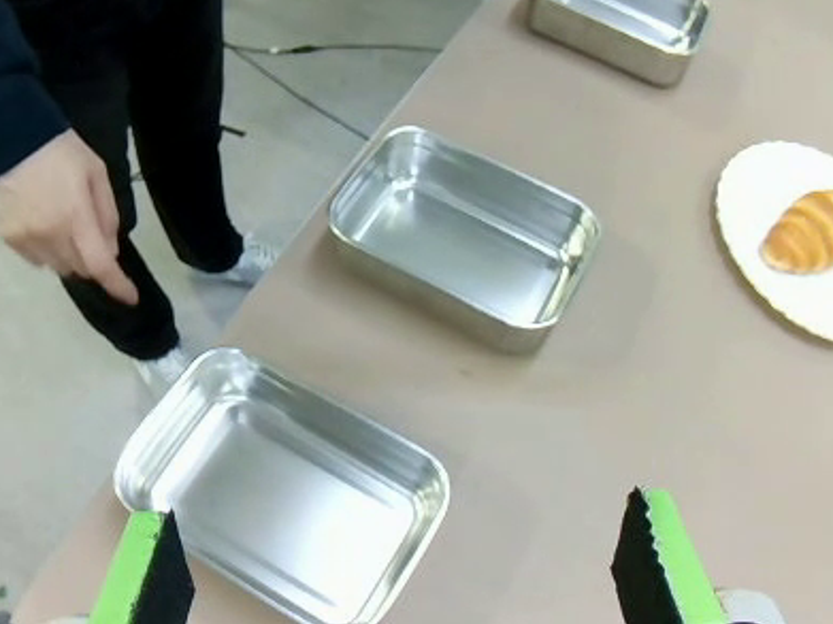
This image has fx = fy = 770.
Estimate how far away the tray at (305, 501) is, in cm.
49.6
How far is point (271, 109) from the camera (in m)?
1.900
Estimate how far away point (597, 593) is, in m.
0.472
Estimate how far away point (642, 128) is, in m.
0.687
